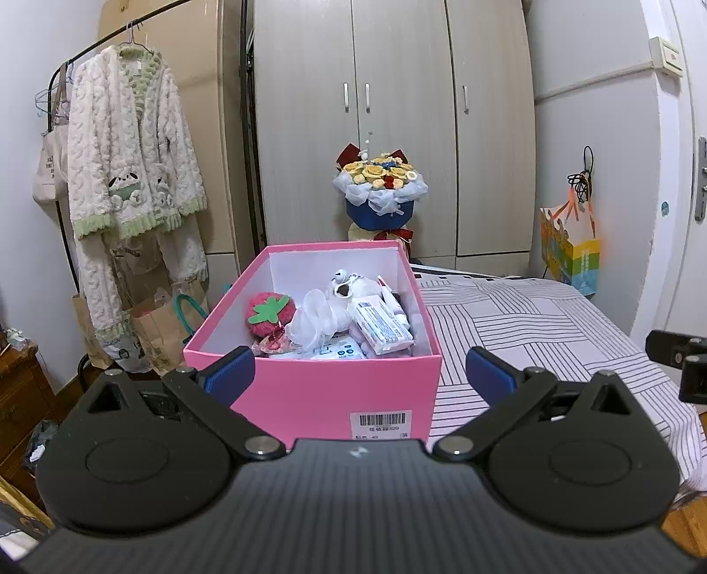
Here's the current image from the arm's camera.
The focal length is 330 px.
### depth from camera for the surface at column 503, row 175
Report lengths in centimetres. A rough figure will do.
114 cm

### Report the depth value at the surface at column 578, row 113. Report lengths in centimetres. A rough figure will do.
81 cm

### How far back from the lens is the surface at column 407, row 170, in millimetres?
915 mm

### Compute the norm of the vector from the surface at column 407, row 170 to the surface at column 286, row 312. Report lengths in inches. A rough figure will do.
26 in

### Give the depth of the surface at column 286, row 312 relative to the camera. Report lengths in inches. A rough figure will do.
16 in

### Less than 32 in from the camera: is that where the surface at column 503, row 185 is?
no

